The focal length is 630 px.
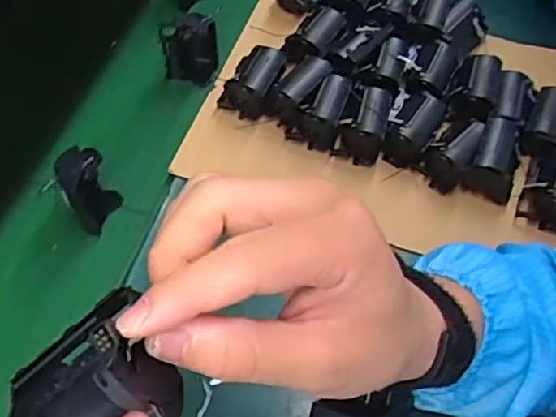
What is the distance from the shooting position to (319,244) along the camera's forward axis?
22.3cm

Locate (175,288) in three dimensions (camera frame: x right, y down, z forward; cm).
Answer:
(-3.4, 2.7, 21.3)

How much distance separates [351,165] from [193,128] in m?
0.156

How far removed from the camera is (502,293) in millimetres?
344

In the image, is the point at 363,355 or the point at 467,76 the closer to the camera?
the point at 363,355

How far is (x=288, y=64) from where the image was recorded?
63.2cm

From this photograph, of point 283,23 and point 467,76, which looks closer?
point 467,76

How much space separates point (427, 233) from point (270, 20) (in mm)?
286

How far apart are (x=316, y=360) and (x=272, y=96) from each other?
15.42 inches

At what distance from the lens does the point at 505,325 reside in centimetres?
33.7

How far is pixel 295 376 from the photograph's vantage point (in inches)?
9.15

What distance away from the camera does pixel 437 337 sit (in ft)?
0.959

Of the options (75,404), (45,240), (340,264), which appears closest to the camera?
(340,264)

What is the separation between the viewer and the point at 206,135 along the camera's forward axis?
1.987 ft

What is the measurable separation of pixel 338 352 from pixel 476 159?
0.362 metres

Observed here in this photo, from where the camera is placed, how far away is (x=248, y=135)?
611mm

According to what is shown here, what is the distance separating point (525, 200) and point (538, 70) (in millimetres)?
186

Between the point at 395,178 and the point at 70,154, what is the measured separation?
292 mm

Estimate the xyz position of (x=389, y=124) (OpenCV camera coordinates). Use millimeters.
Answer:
(102, -77, 570)

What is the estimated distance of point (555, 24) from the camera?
2.219ft

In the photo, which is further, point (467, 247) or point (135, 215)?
point (135, 215)

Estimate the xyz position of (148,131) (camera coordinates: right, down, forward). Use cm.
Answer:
(-12.9, -7.6, 62.5)

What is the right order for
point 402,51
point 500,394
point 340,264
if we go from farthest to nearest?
point 402,51, point 500,394, point 340,264
